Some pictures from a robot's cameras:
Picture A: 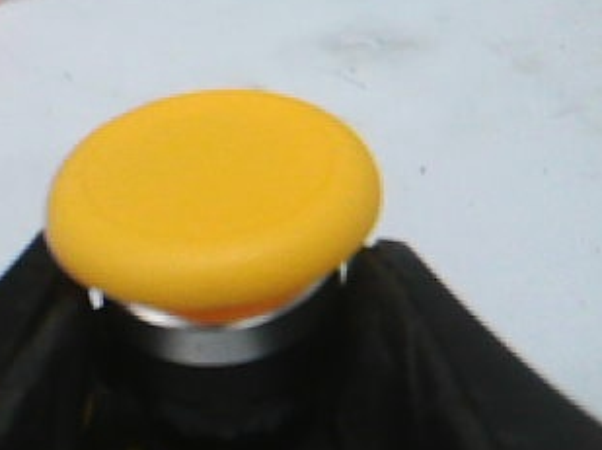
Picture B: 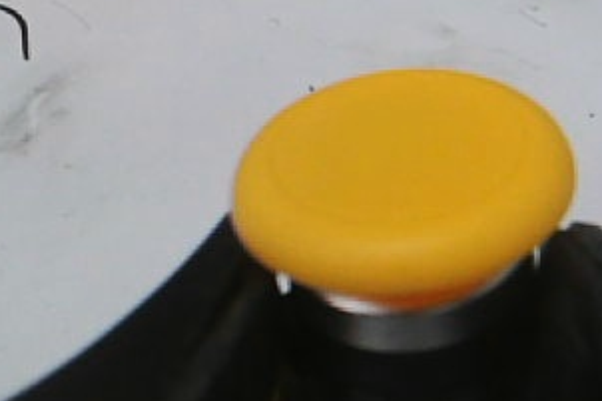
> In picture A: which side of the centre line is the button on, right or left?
left
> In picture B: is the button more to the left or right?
right
